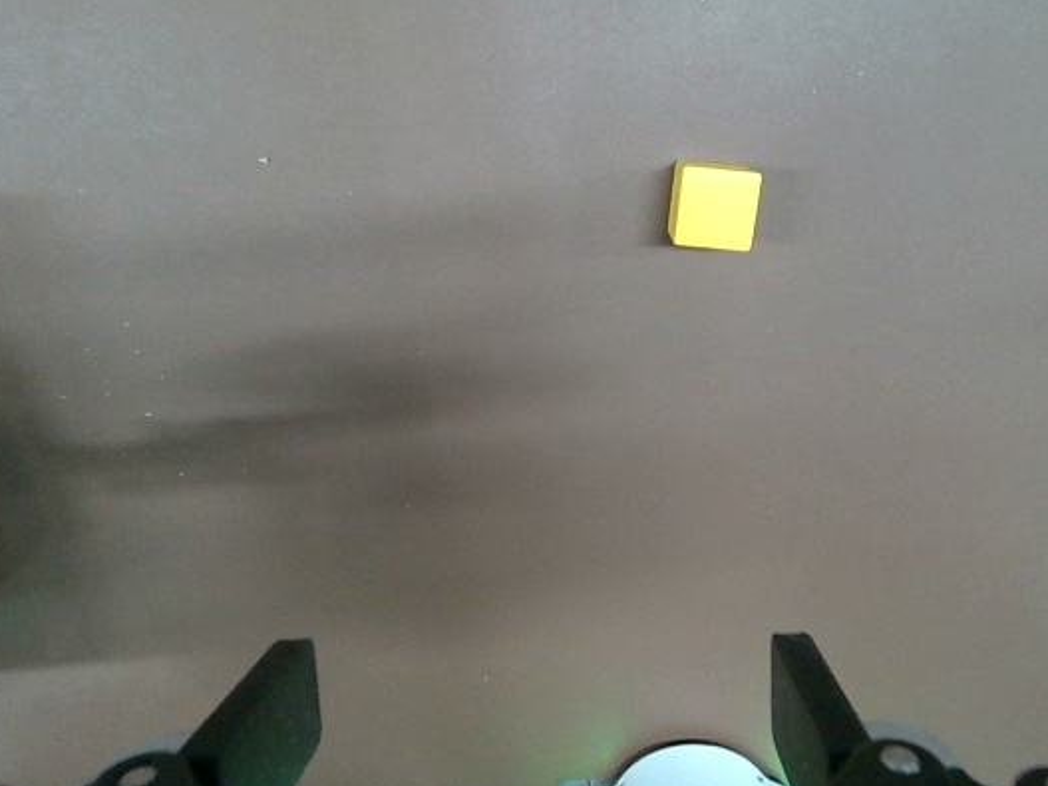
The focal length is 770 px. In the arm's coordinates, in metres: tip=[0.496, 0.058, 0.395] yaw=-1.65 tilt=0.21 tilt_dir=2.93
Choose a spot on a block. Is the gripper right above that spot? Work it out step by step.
Block: pixel (714, 207)
Going straight down, the gripper lands at: (590, 270)
Error right in the picture ≈ 0.079 m
Error up in the picture ≈ 0.048 m
Picture right, in the arm's axes = (cos(yaw), sin(yaw)) = (cos(-1.65), sin(-1.65)) = (-0.079, -0.997)
Picture up, in the arm's axes = (-sin(yaw), cos(yaw)) = (0.997, -0.079)
Move = error right * picture right + error up * picture up = 0.079 * (-0.079, -0.997) + 0.048 * (0.997, -0.079) = (0.042, -0.083) m
Goal = tip + move = (0.496, 0.058) + (0.042, -0.083) = (0.538, -0.025) m
Distance to move = sqrt(0.042^2 + (-0.083)^2) = 0.093 m
Lined up (within 0.02 m)? 0.093 >= 0.02, so no
